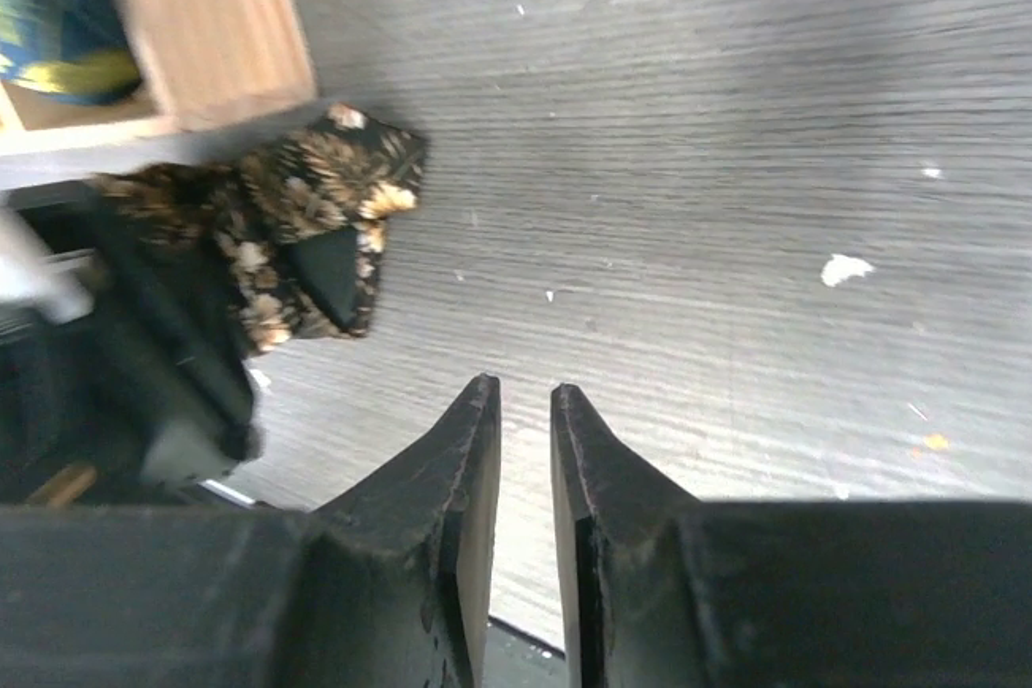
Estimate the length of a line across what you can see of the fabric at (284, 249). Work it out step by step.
True size ≈ 7.3 cm
Edges: (255, 150), (310, 337)
Apparent size = √((310 − 255)² + (337 − 150)²) = 195 px
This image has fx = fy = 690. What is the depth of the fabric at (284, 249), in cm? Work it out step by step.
Depth = focal length × true size ÷ apparent size = 690 × 7.3 ÷ 195 = 25.8 cm
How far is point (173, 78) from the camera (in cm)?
18.1
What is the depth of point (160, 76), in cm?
17.9
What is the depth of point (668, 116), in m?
0.16
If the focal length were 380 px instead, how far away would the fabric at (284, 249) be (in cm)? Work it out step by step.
Depth = focal length × true size ÷ apparent size = 380 × 7.3 ÷ 195 = 14.2 cm
